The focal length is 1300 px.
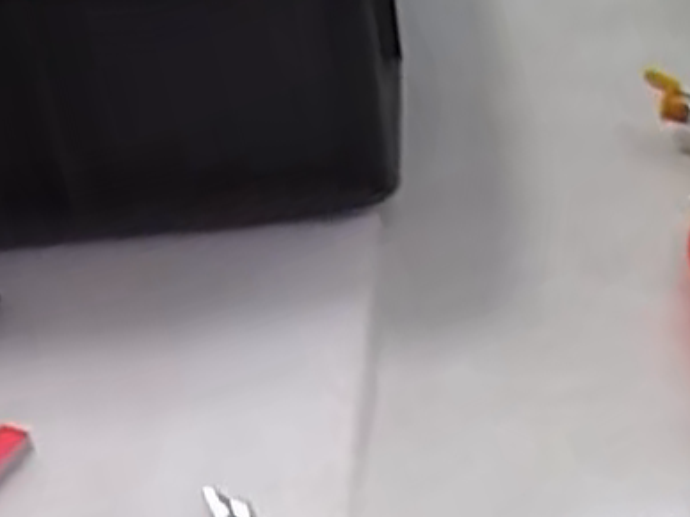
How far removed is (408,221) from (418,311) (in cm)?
5.4

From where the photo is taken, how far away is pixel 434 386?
0.42 m

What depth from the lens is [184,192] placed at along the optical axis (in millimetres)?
501

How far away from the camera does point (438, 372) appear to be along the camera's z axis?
1.382ft

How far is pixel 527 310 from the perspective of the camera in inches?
17.52

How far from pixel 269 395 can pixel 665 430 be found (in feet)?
0.41

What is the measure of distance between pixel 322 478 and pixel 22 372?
0.399 feet

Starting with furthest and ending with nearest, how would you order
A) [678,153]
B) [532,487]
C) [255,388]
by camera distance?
[678,153], [255,388], [532,487]

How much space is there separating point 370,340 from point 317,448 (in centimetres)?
4.7

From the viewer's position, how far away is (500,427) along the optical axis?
1.324ft

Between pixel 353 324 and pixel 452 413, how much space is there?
0.05 metres

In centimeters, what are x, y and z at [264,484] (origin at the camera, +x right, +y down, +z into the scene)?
(-2.3, 6.7, 39.5)

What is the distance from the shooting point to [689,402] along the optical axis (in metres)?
0.41

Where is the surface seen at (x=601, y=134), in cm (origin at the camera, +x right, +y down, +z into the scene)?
(11.0, -5.3, 54.9)

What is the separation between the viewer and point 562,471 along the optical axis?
38.9 centimetres

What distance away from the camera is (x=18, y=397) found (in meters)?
0.44

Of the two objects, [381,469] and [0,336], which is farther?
[0,336]

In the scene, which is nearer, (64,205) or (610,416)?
(610,416)

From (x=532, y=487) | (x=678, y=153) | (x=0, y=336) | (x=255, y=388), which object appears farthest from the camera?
(x=678, y=153)

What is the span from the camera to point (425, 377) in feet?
1.37

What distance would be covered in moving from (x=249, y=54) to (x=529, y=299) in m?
0.14

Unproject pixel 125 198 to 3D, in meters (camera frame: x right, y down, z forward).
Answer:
(-0.082, -0.023, 0.500)

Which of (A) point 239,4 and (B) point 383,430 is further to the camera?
(A) point 239,4
